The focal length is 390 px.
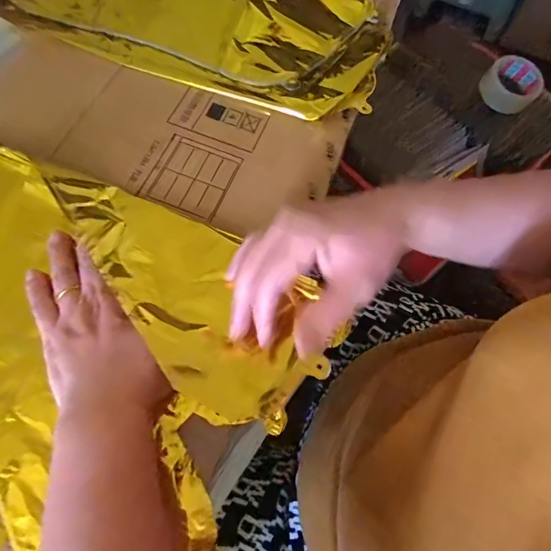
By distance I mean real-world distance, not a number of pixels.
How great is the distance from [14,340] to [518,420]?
1.090ft

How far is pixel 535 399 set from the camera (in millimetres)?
177

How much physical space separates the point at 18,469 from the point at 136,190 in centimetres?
21.6

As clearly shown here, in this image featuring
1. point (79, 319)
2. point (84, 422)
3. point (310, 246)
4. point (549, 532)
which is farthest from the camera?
point (79, 319)

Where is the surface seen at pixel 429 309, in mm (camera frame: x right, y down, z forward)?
(198, 40, 504)

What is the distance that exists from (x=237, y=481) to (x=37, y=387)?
283mm

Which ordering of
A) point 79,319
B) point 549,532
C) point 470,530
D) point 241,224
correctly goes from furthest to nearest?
point 241,224 > point 79,319 > point 470,530 > point 549,532

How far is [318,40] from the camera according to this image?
402 mm

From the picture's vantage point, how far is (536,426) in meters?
0.173

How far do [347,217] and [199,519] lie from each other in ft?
0.711

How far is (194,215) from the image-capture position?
34.1cm

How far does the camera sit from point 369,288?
0.227 metres

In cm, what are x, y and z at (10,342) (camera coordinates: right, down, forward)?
(-19.7, 4.6, 31.1)

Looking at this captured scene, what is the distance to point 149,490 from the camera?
0.273 m

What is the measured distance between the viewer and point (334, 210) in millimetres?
245

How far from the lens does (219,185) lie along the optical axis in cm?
35.5

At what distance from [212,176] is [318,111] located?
0.126 metres

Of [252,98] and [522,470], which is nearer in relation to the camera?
[522,470]

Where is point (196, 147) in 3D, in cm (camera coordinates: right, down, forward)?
(-7.6, -12.6, 36.8)

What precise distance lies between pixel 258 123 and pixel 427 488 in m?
0.321

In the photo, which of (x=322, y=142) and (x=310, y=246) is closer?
(x=310, y=246)

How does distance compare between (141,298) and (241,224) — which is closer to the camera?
(141,298)

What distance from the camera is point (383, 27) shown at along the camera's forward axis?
1.415ft
